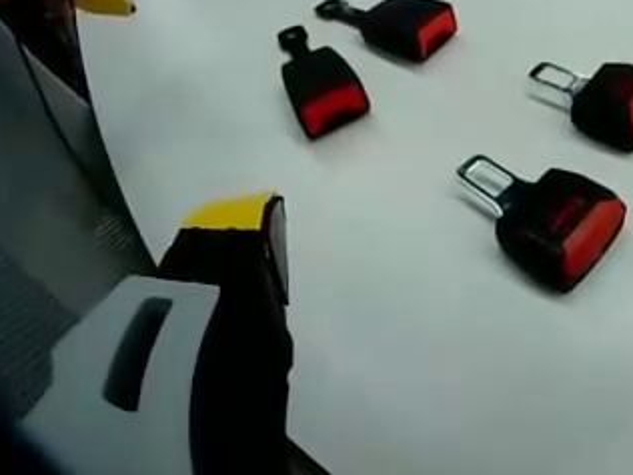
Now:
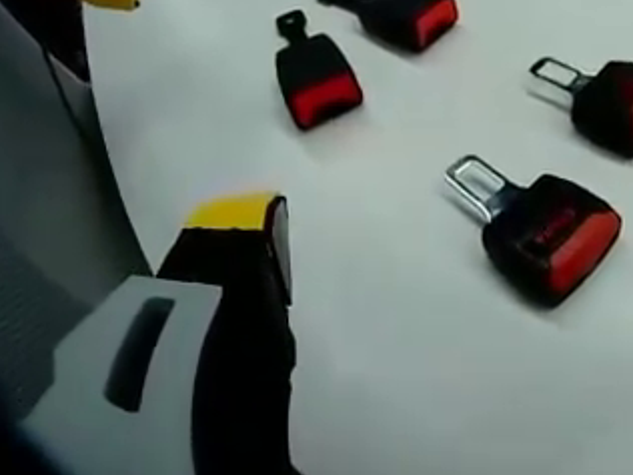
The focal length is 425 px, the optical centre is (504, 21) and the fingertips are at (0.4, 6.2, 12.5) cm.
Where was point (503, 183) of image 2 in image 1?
[511, 179]
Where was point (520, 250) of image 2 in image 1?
[533, 238]
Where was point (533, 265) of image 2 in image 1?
[547, 251]
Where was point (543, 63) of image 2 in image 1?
[542, 67]
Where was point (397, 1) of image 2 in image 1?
[397, 13]
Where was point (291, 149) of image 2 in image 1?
[300, 157]
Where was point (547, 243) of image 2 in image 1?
[559, 230]
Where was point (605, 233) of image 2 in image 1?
[612, 220]
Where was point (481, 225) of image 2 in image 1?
[493, 219]
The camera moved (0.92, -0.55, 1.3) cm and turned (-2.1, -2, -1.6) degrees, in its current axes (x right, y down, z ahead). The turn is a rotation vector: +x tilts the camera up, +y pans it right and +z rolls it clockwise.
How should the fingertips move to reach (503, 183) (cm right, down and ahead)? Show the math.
Same point in image 1: (511, 179)
Lens distortion: small
Without the rotation = (511, 179) rotated by (2.1, 2, 1.6) degrees = (522, 162)
Disparity in y = 162 - 183 = -21 px
Pixels from centre = 162 - 21 = 141 px
Depth = (focal length * move down - pixels from centre * move ahead) / disparity = (425 * (-0.55) - 141 * 1.3) / (-21) = (-233.75 - 183.3) / (-21) = -417.05 / (-21) = 19.9 cm
Right of the camera: about 0.0 cm
Down from the camera: about 8.0 cm
Offset = (right, down, depth) - fingertips = (0.0, 8.0, 19.9) - (0.4, 6.2, 12.5) = (-0.4, 1.8, 7.4) cm
Between the fingers? no
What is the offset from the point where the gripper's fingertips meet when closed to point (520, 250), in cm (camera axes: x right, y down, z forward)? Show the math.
Same point in image 1: (533, 238)
Lens distortion: noticeable, but triangulation still works here
Without the rotation = (533, 238) rotated by (2.1, 2, 1.6) degrees = (542, 220)
Disparity in y = 220 - 250 = -30 px
Pixels from centre = 220 - 21 = 199 px
Depth = (focal length * move down - pixels from centre * move ahead) / disparity = (425 * (-0.55) - 199 * 1.3) / (-30) = (-233.75 - 258.7) / (-30) = -492.45 / (-30) = 16.4 cm
Right of the camera: about 0.7 cm
Down from the camera: about 9.9 cm
Offset = (right, down, depth) - fingertips = (0.7, 9.9, 16.4) - (0.4, 6.2, 12.5) = (0.3, 3.7, 3.9) cm
Between the fingers? no
